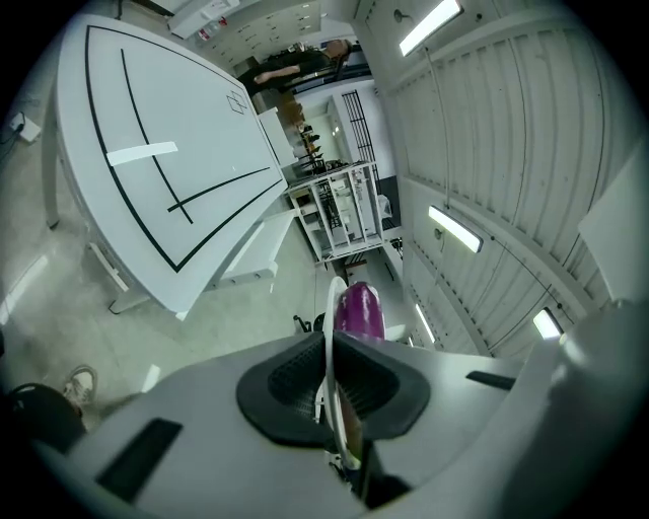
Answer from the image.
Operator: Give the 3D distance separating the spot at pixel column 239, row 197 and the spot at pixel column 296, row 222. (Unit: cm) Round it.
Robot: approx. 304 centimeters
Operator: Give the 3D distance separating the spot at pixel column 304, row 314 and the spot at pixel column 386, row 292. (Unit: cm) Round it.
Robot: approx. 277 centimeters
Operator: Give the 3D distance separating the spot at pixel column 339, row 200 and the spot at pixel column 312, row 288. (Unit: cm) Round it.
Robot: approx. 202 centimeters
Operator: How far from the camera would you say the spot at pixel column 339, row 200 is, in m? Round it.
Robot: approx. 3.29 meters
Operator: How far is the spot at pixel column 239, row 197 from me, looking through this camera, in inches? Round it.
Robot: approx. 14 inches
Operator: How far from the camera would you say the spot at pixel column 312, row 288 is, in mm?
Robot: approx. 3138 millimeters
